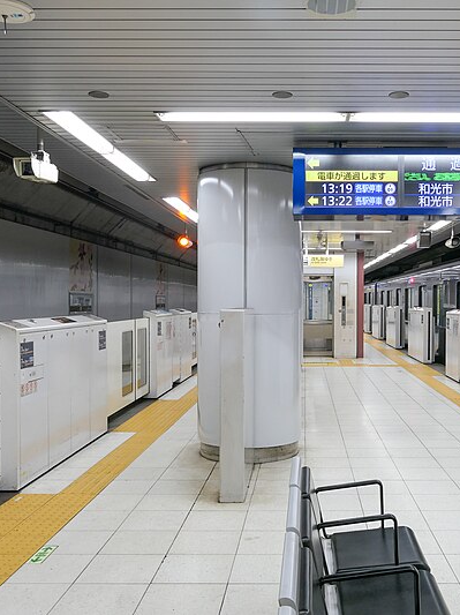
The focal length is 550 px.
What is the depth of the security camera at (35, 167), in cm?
450.0
